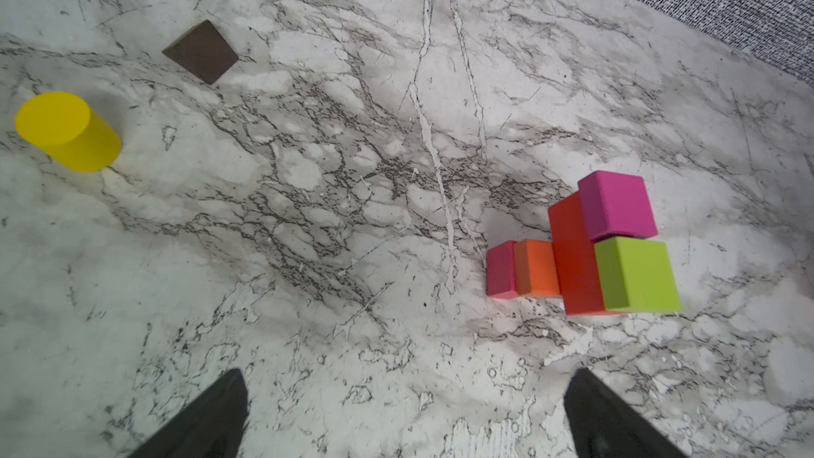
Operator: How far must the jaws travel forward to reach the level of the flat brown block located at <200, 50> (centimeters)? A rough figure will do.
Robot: 18 cm in the pointing direction.
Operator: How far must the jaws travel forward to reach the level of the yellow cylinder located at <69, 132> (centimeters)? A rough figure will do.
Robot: 10 cm in the pointing direction.
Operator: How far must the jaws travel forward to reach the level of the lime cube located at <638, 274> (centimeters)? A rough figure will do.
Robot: 6 cm in the pointing direction.
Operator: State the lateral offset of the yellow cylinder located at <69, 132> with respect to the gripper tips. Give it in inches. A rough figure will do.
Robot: It comes to 7 in to the left.
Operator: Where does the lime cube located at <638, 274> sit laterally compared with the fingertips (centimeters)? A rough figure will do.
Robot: 11 cm to the right, roughly.
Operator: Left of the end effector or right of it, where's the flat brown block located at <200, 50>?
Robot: Left, that's it.
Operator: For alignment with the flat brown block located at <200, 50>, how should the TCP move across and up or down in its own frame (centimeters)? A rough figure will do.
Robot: It's 13 cm to the left and 7 cm up.
